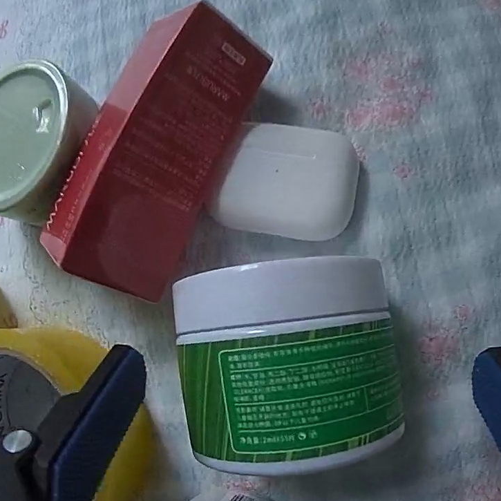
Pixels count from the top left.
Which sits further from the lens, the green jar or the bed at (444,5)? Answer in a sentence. Seen from the camera, of the bed and the green jar the further one is the bed.
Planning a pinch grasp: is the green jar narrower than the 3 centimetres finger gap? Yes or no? no
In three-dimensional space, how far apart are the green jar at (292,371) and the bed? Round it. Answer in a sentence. Between the green jar and the bed, the distance is 18 centimetres.
